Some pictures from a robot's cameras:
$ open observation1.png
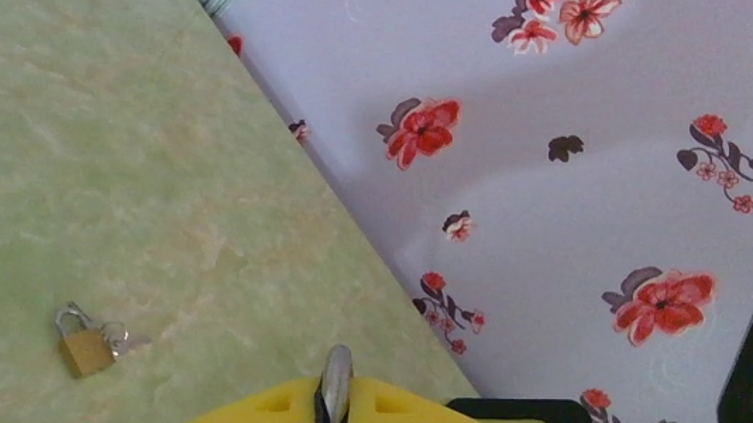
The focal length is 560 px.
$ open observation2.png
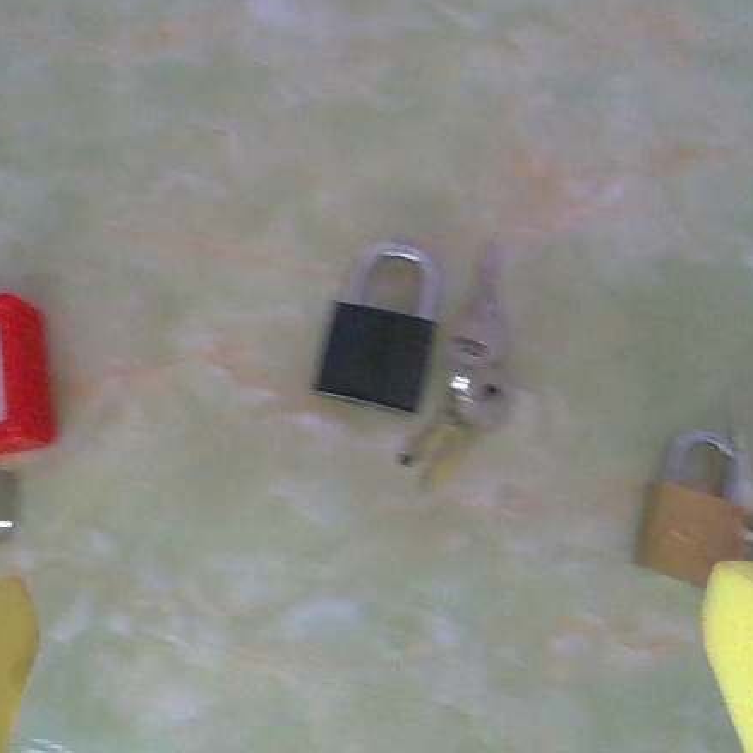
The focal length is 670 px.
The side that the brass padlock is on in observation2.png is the right.
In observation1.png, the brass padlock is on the left.
